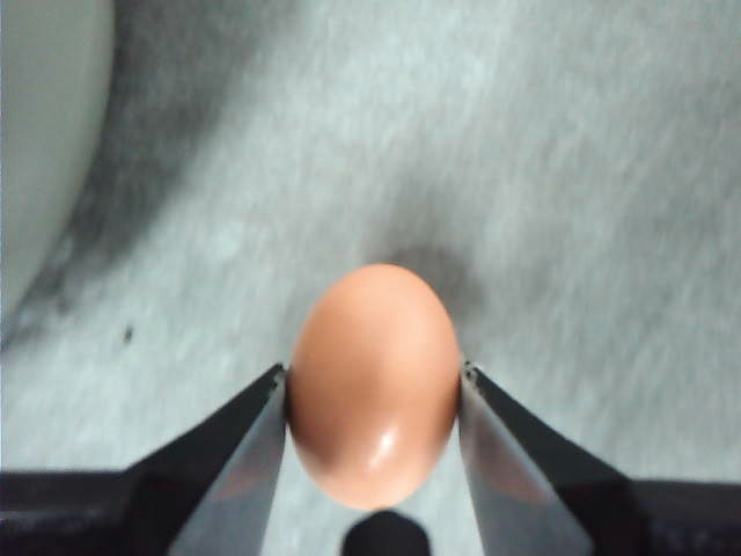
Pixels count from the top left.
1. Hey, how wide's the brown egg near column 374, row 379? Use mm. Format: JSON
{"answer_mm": 40}
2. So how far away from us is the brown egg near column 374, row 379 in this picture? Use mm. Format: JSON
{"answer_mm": 111}
